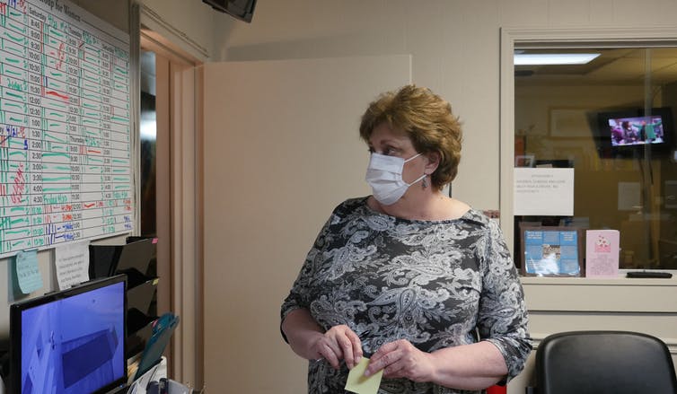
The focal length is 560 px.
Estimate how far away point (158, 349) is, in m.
1.584
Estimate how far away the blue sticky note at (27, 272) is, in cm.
143.4
